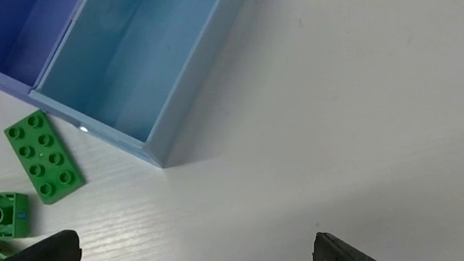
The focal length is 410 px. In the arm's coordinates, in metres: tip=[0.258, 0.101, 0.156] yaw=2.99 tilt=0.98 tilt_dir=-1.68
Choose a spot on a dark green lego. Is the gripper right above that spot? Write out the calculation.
Dark green lego: pixel (45, 157)
Going straight down, the gripper lands at: (217, 238)
Offset right in the image ≈ -0.124 m
Offset up in the image ≈ 0.059 m
Image right, in the arm's axes = (cos(yaw), sin(yaw)) = (cos(2.99), sin(2.99)) = (-0.989, 0.151)
Image up, in the arm's axes = (-sin(yaw), cos(yaw)) = (-0.151, -0.989)
Move = offset right × image right + offset up × image up = -0.124 × (-0.989, 0.151) + 0.059 × (-0.151, -0.989) = (0.114, -0.077) m
Target = tip + move = (0.258, 0.101) + (0.114, -0.077) = (0.372, 0.024) m
Distance to move = √(0.114² + (-0.077)²) = 0.138 m
Lined up (within 0.02 m)? 0.138 ≥ 0.02, so no
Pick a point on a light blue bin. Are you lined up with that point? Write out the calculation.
Light blue bin: pixel (130, 65)
Going straight down, the gripper lands at: (217, 238)
Offset right in the image ≈ -0.064 m
Offset up in the image ≈ 0.129 m
Image right, in the arm's axes = (cos(yaw), sin(yaw)) = (cos(2.99), sin(2.99)) = (-0.989, 0.151)
Image up, in the arm's axes = (-sin(yaw), cos(yaw)) = (-0.151, -0.989)
Move = offset right × image right + offset up × image up = -0.064 × (-0.989, 0.151) + 0.129 × (-0.151, -0.989) = (0.044, -0.137) m
Target = tip + move = (0.258, 0.101) + (0.044, -0.137) = (0.302, -0.036) m
Distance to move = √(0.044² + (-0.137)²) = 0.144 m
Lined up (within 0.02 m)? 0.144 ≥ 0.02, so no
